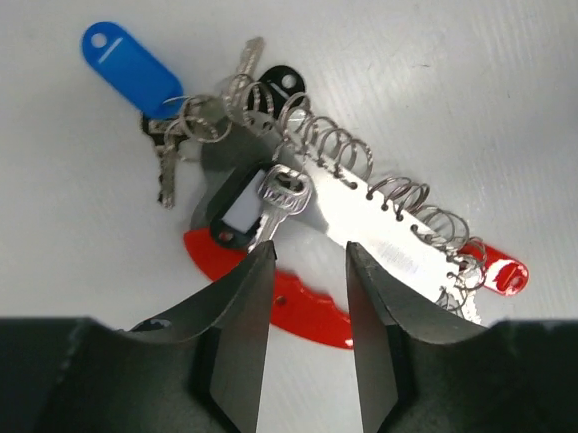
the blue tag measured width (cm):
2.1
